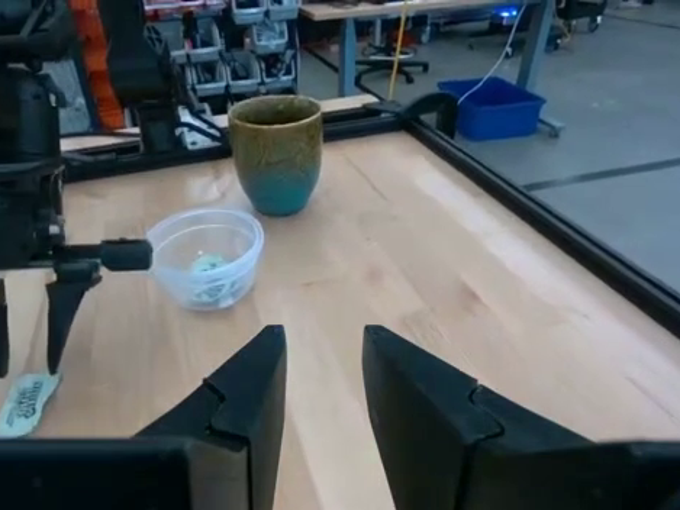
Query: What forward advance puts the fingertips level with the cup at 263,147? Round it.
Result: ~38 centimetres
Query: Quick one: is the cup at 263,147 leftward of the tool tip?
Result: yep
